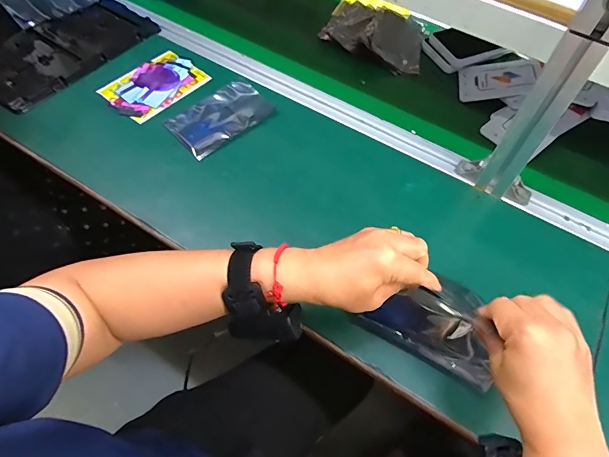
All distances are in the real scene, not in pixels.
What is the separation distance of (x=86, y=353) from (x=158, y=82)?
427 mm

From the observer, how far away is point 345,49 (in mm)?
690

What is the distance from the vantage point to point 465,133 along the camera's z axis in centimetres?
59.9

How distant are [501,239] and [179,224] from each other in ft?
1.368

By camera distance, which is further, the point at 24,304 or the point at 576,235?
the point at 576,235

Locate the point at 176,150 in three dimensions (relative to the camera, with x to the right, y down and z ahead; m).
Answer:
(-0.178, -0.109, 0.552)

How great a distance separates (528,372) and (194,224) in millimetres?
389

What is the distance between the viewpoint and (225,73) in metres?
0.627

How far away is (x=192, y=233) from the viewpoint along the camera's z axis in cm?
48.4

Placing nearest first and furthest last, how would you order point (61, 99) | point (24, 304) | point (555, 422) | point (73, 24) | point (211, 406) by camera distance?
point (555, 422) < point (24, 304) < point (211, 406) < point (61, 99) < point (73, 24)

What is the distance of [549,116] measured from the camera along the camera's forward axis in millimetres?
395

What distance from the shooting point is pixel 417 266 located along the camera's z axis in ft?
1.089

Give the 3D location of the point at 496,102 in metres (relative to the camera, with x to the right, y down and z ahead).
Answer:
(0.310, -0.204, 0.598)

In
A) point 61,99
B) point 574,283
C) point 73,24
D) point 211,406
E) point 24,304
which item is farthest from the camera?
point 73,24

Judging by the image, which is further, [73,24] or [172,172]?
[73,24]

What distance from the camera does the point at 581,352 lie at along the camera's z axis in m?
0.280

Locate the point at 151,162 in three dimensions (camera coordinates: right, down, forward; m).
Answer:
(-0.213, -0.093, 0.554)

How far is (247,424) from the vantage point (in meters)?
0.488

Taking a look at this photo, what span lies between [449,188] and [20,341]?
484 mm

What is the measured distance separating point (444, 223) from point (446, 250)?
0.038m

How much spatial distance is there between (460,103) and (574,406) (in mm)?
499

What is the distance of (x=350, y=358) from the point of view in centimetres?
40.6

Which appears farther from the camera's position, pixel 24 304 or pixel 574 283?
pixel 574 283
